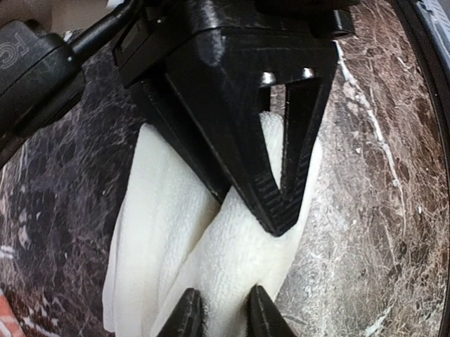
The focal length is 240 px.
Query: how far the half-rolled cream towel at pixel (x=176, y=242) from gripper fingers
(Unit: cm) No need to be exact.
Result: The gap between the jaw tips and the half-rolled cream towel at pixel (x=176, y=242) is about 3 cm.
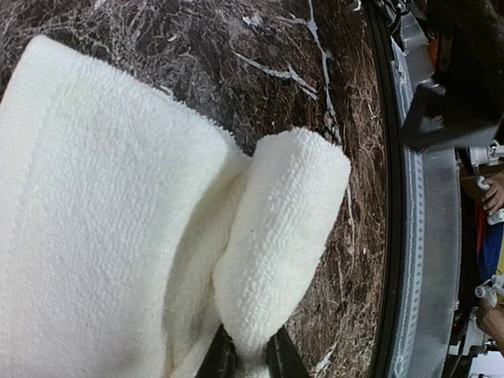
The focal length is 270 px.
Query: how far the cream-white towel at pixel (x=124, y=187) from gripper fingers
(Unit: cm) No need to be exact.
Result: The gap between the jaw tips and the cream-white towel at pixel (x=124, y=187) is about 7 cm.
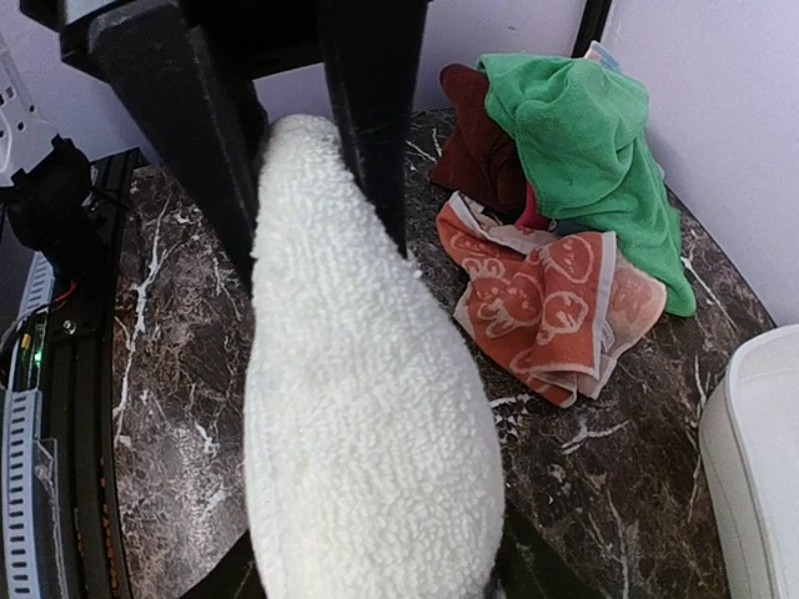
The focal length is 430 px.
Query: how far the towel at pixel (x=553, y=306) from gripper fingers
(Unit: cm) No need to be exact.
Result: The gap between the jaw tips and the towel at pixel (x=553, y=306) is about 25 cm.
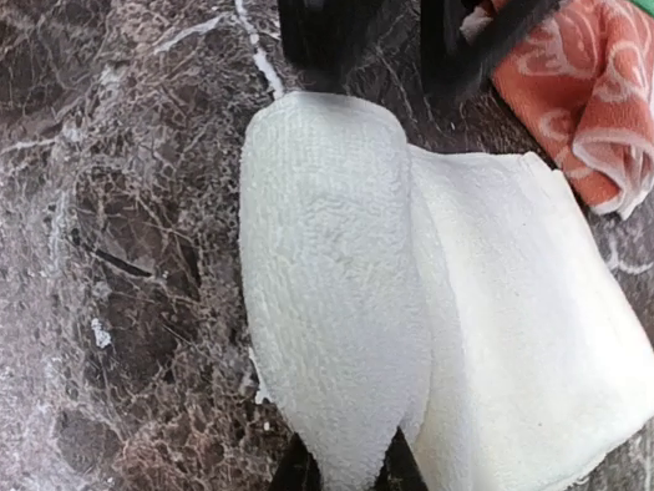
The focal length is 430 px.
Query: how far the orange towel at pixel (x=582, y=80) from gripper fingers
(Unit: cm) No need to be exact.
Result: The gap between the jaw tips and the orange towel at pixel (x=582, y=80) is about 20 cm.
